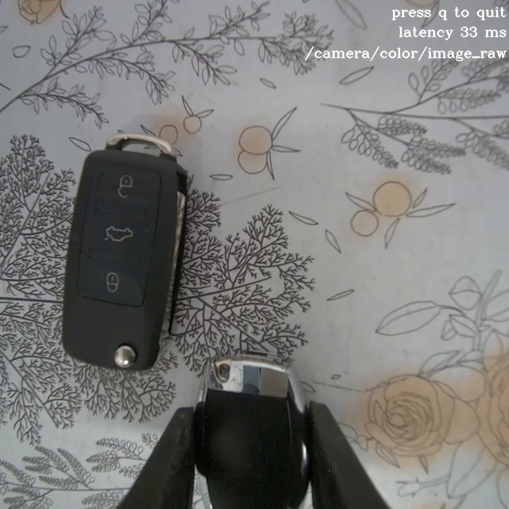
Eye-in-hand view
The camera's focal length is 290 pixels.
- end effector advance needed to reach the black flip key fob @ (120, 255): 1.3 centimeters
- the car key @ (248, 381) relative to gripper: Right: 0.0 centimeters, up: 1.8 centimeters and back: 0.1 centimeters
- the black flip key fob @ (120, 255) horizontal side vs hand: Left
